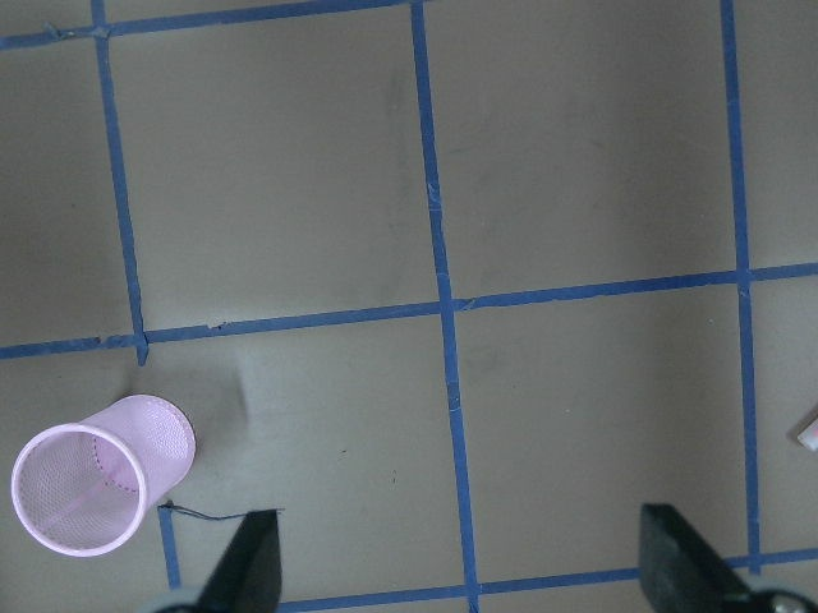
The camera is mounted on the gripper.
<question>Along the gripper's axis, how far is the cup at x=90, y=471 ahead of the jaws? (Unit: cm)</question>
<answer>28.6 centimeters.</answer>
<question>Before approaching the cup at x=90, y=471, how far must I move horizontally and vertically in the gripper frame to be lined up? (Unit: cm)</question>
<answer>Left: 26.0 centimeters and down: 9.6 centimeters.</answer>
